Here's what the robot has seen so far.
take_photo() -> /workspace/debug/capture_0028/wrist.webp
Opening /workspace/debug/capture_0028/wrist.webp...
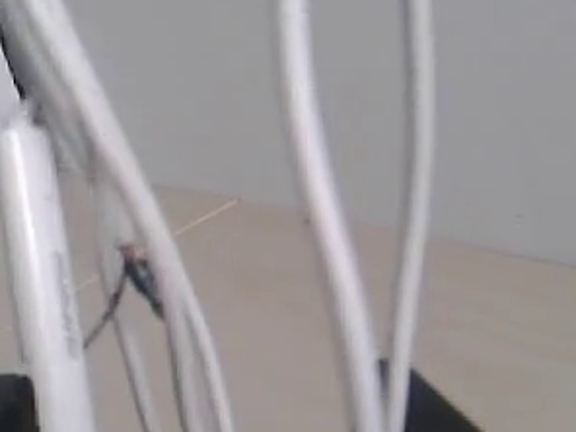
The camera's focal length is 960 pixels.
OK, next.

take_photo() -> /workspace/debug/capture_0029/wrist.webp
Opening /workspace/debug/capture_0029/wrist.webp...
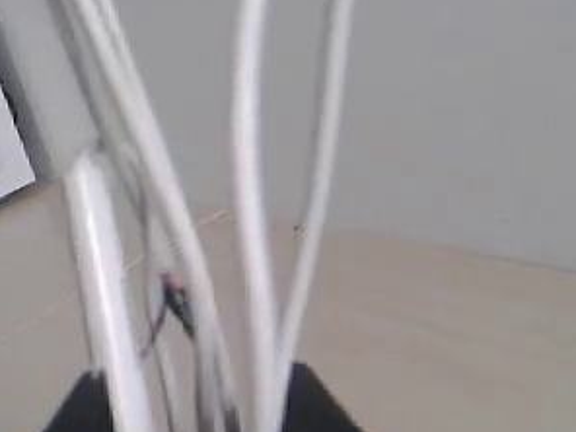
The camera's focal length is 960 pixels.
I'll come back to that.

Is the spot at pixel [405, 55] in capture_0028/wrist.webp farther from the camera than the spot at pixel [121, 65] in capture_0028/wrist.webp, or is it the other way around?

The spot at pixel [121, 65] in capture_0028/wrist.webp.

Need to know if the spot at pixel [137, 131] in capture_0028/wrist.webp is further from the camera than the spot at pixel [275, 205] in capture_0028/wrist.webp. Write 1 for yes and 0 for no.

1

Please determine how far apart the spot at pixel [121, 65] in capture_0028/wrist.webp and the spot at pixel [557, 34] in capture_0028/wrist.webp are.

22.1 inches.

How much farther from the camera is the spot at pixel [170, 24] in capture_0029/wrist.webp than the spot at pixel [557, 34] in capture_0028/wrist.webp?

11.7 inches.

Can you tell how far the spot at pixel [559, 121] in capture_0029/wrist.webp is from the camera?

25.9 inches.

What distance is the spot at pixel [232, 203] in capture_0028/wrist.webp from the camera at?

39.2 inches.

